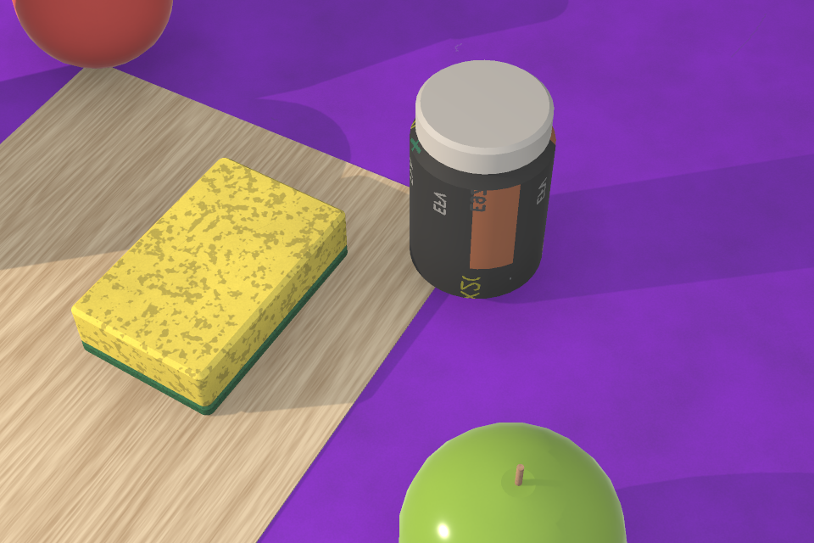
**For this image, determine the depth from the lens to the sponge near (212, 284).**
About 21.1 inches.

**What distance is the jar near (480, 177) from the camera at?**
About 19.9 inches.

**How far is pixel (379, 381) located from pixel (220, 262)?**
About 3.4 inches.

